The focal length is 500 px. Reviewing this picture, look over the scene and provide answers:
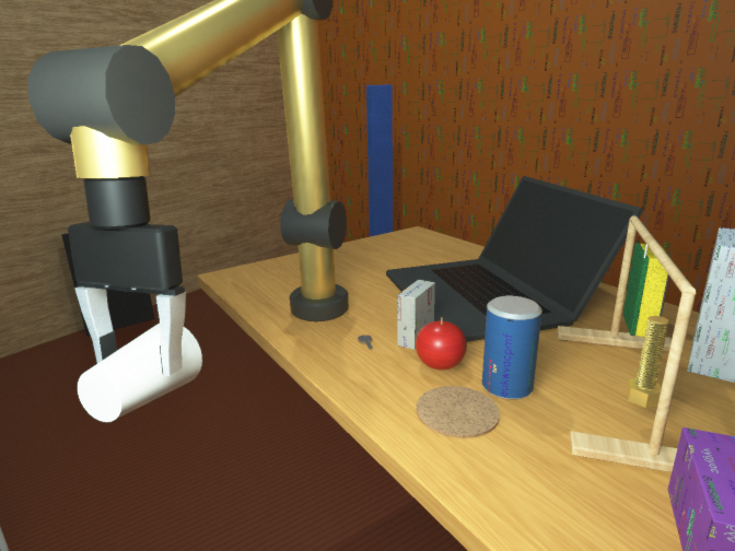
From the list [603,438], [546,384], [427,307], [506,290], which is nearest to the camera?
[603,438]

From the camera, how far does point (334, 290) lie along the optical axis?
2.974 feet

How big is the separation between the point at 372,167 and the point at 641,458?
2.54 m

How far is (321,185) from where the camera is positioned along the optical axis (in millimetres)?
820

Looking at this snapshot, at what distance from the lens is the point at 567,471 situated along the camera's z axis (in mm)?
536

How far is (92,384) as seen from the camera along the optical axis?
0.46 metres

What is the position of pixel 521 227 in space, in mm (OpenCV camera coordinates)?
(316, -99, 1049)

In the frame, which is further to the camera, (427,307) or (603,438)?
(427,307)

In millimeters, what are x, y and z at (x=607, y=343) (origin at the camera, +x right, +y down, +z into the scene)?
(367, 105, 785)

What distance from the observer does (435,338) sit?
2.285ft

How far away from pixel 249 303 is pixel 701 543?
0.76m

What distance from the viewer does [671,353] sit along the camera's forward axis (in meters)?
0.50

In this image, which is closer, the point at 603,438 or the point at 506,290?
the point at 603,438

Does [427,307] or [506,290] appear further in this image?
[506,290]

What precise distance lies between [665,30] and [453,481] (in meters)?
2.61

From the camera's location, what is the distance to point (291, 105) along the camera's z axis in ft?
2.52

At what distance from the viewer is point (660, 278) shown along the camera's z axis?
65.1 cm

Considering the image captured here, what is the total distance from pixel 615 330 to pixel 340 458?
1.35m

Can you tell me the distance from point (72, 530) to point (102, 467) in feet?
0.96

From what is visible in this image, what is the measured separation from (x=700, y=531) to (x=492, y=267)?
0.72 meters

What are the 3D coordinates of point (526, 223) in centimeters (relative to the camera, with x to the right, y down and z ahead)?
(32.4, -10.7, 103.8)

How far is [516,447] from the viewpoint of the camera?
0.57 m

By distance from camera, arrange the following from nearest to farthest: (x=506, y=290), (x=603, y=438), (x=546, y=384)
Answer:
(x=603, y=438) < (x=546, y=384) < (x=506, y=290)
